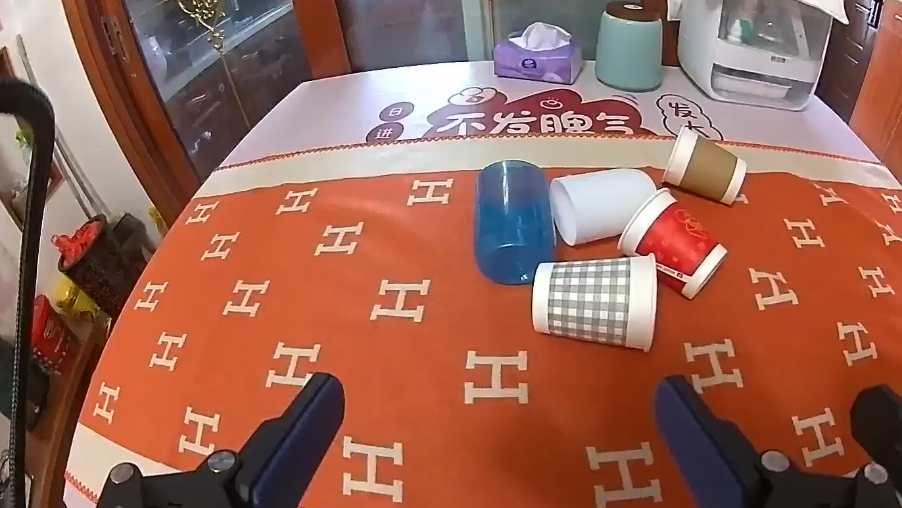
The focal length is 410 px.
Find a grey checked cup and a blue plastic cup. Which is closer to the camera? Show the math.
Grey checked cup: at (593, 299), depth: about 27.5 cm
Blue plastic cup: at (512, 220), depth: about 33.4 cm
Compare the depths: 27.5 < 33.4
Answer: grey checked cup
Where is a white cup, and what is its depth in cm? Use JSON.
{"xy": [604, 204], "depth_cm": 35.2}
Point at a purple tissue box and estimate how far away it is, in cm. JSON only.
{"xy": [538, 55], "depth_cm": 61.4}
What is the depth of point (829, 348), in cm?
28.1
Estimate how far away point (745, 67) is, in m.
0.522
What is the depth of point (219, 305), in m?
0.358
